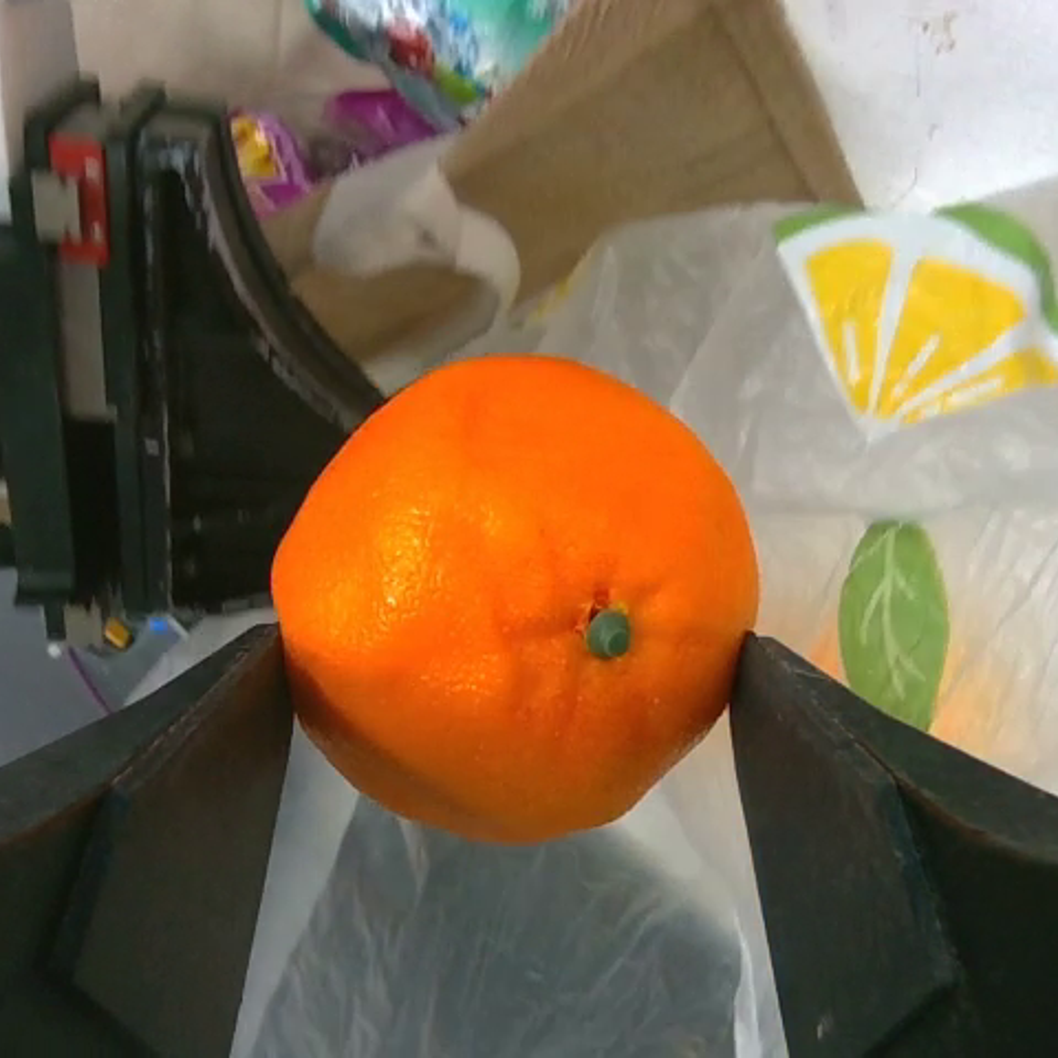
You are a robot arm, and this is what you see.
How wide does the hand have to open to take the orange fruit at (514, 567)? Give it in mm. 68 millimetres
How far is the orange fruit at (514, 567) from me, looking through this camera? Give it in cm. 12.0 centimetres
